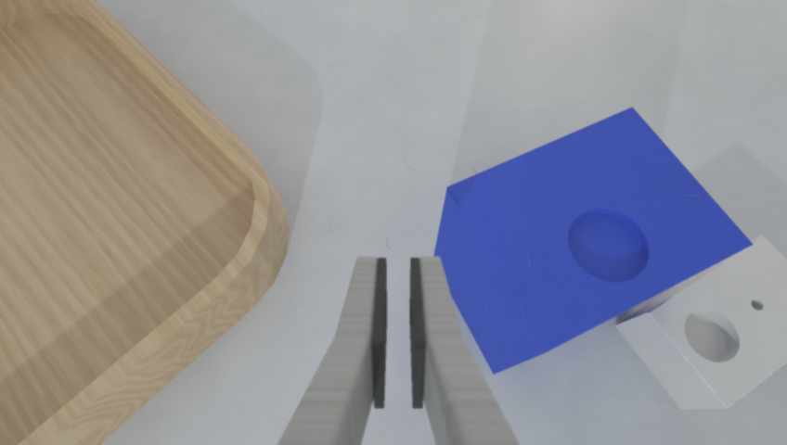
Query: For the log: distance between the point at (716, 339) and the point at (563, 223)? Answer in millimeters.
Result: about 102 mm
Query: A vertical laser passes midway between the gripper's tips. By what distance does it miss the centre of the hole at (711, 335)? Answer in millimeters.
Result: about 126 mm
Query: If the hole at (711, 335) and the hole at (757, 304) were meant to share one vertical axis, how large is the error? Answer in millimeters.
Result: about 25 mm
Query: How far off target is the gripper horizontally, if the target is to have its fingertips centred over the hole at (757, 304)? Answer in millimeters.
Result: about 148 mm
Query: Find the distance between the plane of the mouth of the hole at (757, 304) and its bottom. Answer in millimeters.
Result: about 5 mm
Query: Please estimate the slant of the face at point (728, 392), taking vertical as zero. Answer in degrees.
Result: about 90°
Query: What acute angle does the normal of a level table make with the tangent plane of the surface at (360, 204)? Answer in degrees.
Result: about 90°
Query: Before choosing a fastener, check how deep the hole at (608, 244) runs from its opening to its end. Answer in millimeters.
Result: about 3 mm
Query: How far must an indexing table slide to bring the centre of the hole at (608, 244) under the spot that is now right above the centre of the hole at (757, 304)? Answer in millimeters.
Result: about 81 mm
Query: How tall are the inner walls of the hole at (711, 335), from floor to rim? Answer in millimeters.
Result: about 8 mm
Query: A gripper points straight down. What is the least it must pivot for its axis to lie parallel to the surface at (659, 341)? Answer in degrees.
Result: about 0°
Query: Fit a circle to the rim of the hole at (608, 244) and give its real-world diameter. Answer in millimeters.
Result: about 25 mm
